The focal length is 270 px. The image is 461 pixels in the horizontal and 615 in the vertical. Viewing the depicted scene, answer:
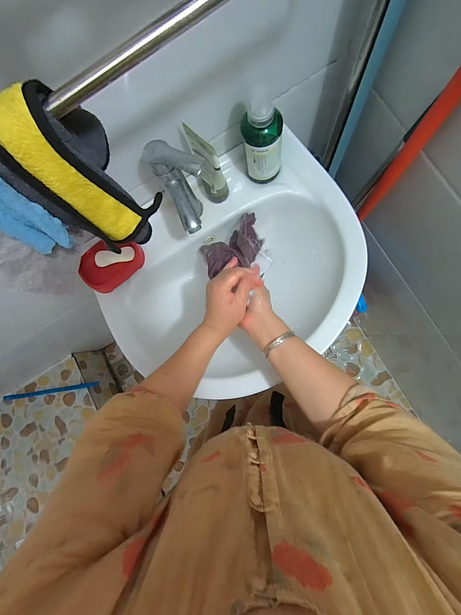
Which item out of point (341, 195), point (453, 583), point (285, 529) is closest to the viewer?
point (453, 583)

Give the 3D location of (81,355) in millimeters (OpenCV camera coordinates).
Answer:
(-742, 239, 1336)

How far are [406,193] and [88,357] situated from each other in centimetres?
144.6

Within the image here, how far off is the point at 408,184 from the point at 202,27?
1.488 ft

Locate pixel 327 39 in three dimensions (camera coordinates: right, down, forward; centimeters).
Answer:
(16.3, -45.3, 45.3)

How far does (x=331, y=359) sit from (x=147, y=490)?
1219 millimetres

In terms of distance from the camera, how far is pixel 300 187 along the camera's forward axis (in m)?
0.566

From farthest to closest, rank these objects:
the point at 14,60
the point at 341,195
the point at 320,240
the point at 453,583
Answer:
the point at 320,240 > the point at 341,195 > the point at 14,60 > the point at 453,583

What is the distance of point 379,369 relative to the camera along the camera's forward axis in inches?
49.47

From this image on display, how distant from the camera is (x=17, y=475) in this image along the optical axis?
129.0 cm

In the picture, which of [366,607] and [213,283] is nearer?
[366,607]

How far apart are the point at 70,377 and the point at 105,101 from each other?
121.4 cm

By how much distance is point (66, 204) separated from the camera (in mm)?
260

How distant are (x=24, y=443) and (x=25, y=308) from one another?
67.8cm

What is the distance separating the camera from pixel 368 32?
0.390m

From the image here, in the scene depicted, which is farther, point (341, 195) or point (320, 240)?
point (320, 240)

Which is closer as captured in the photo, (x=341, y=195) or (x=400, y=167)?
(x=400, y=167)

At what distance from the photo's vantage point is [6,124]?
0.636ft

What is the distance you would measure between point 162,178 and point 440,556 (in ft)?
1.731

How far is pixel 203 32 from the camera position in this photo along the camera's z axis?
0.398 metres

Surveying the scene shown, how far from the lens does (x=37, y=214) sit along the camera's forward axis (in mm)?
248

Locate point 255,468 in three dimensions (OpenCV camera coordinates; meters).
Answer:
(0.026, 0.170, 0.282)

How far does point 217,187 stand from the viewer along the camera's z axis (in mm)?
520
